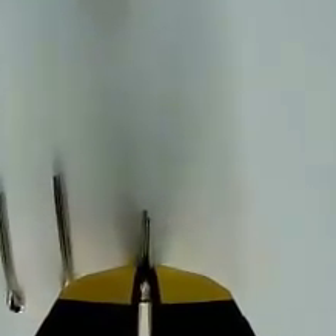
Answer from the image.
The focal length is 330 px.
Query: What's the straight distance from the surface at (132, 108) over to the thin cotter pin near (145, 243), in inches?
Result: 2.1 inches
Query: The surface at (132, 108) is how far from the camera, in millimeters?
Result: 127 millimeters
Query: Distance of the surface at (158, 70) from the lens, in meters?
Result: 0.127 meters
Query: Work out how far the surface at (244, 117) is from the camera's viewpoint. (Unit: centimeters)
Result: 13.3 centimeters
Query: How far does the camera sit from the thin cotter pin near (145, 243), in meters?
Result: 0.130 meters
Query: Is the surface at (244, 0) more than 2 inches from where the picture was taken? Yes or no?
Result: yes
